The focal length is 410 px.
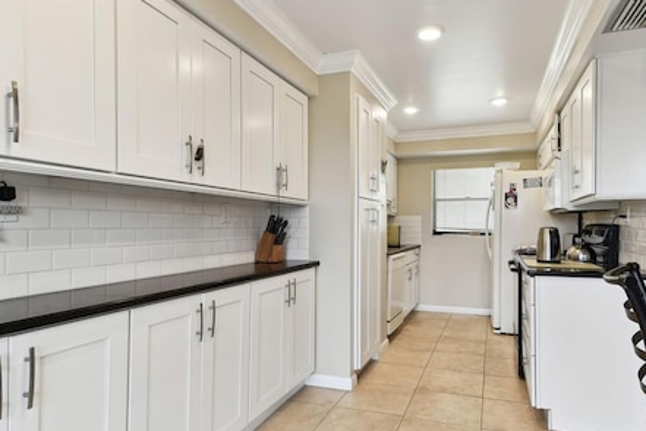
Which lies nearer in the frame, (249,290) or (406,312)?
(249,290)

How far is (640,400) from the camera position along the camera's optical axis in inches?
83.4

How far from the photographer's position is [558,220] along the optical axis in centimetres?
417

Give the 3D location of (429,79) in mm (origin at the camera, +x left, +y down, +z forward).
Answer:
(-949, -1183, 3522)

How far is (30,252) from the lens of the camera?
5.49 feet

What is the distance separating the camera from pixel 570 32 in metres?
2.43

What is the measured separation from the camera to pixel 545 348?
7.62 ft

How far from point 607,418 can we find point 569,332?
523 mm

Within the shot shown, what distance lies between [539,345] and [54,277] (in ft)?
8.27

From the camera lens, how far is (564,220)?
4.15m

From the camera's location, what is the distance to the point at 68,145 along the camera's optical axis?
152cm

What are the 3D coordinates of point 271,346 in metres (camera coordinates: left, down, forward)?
(0.30, 0.80, 2.49)

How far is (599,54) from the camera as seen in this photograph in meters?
2.29

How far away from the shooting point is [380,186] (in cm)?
378

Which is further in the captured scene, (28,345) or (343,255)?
(343,255)

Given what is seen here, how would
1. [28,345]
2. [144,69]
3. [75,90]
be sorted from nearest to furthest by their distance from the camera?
[28,345], [75,90], [144,69]

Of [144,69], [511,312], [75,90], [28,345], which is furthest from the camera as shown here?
[511,312]

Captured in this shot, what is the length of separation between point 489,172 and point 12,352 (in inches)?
214

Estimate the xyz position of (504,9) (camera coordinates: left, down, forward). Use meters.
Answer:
(-1.10, -1.23, 2.39)

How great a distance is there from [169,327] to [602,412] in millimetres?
2392

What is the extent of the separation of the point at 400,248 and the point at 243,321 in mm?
3023

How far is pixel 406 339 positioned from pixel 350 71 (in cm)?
275

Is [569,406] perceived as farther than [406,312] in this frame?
No
